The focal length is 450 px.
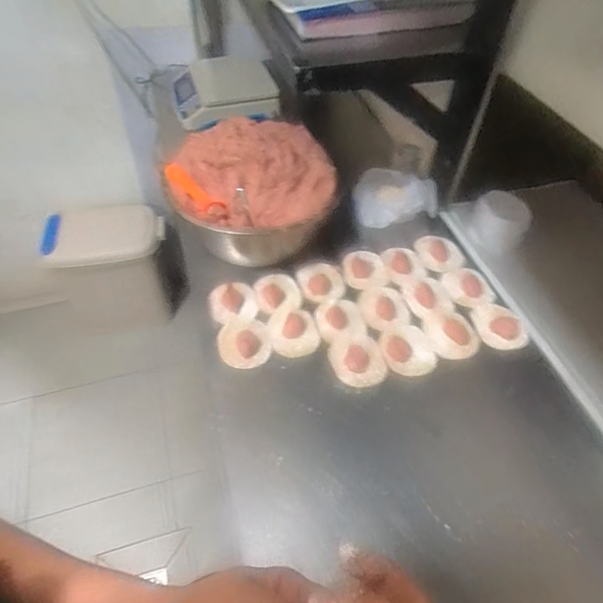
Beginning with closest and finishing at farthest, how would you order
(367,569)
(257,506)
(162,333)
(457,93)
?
1. (367,569)
2. (257,506)
3. (457,93)
4. (162,333)

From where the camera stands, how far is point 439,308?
0.71 m

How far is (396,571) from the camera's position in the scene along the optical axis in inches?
8.76

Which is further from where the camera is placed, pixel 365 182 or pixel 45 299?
pixel 45 299

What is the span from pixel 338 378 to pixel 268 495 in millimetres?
178

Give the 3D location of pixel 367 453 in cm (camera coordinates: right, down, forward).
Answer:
(8.2, 18.9, 56.0)

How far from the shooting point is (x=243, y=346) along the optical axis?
0.65 meters

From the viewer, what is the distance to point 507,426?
1.911 feet

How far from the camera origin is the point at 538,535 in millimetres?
507

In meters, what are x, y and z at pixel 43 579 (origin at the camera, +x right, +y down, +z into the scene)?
(-0.161, 0.174, 0.282)

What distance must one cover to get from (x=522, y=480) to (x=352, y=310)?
1.044 feet

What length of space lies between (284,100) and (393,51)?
0.44 metres

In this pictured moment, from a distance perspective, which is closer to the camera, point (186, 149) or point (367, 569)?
point (367, 569)

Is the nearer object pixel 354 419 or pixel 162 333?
pixel 354 419

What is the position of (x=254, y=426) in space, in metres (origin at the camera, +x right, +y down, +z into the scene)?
(-0.061, 0.162, 0.582)

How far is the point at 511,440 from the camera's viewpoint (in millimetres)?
572

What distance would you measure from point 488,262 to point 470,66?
0.32 m

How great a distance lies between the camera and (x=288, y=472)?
552mm

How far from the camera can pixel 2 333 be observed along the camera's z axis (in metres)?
1.63

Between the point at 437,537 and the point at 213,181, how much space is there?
563 mm

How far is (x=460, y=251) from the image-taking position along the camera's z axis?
786 millimetres

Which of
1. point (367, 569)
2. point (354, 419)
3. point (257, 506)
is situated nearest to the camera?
point (367, 569)

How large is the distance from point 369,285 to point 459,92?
32.4 cm
